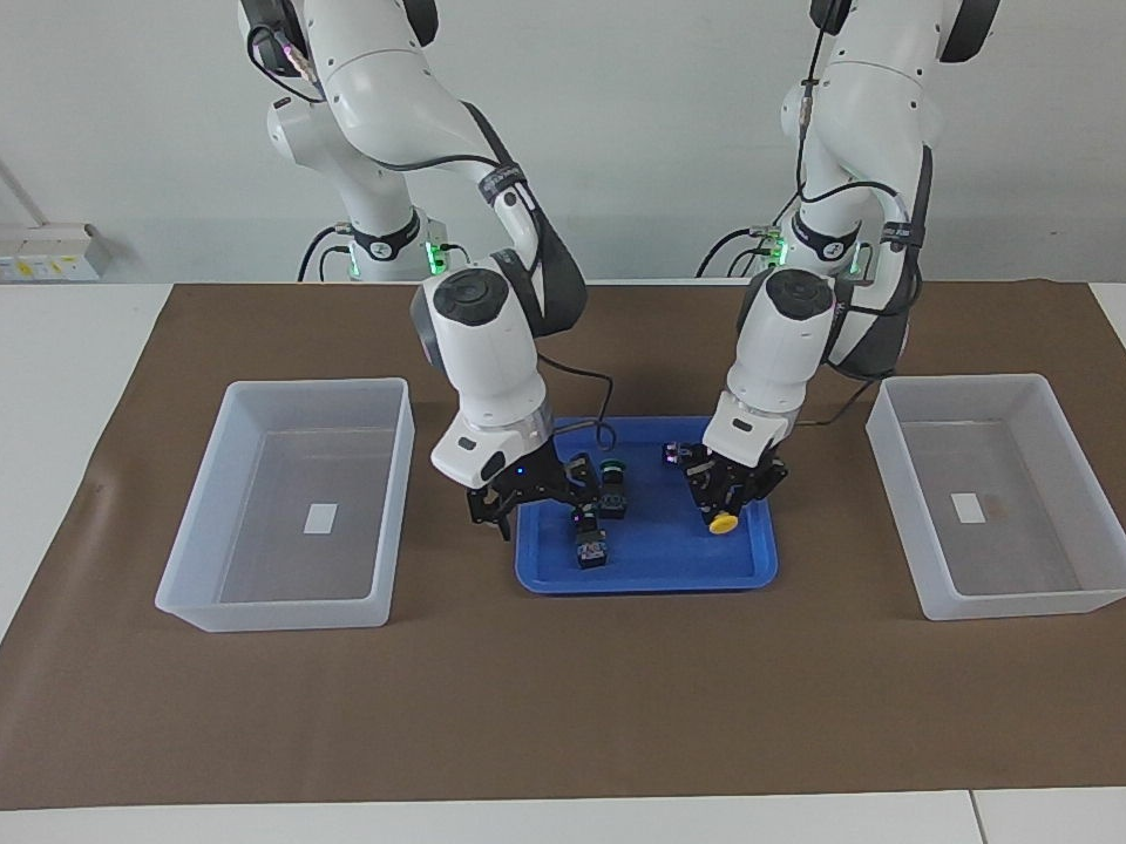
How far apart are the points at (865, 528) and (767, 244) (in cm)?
69.1
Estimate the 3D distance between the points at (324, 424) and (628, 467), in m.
0.448
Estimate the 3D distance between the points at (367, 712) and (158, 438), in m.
0.524
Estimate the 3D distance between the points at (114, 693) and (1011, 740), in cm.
103.3
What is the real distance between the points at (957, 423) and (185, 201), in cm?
184.3
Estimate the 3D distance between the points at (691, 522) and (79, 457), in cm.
86.4
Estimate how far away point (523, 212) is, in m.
0.745
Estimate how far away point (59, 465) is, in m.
1.005
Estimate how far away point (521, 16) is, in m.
1.490
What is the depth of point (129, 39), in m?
1.481
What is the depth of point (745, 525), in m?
0.968
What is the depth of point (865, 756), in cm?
80.8
